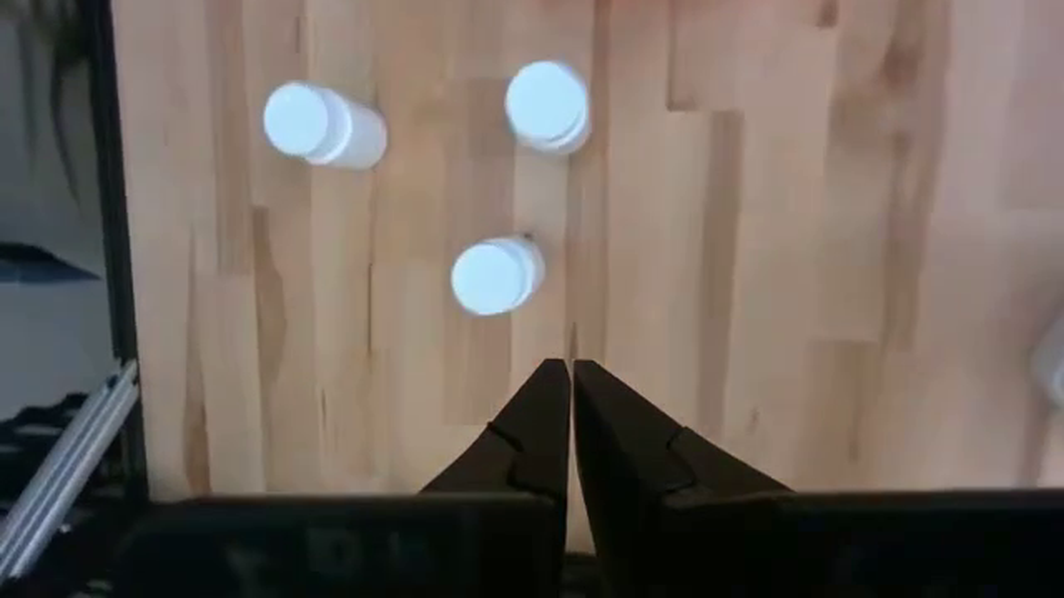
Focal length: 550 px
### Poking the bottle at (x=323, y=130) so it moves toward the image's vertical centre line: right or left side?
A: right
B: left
B

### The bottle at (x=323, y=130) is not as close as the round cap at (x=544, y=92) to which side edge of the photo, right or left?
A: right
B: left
A

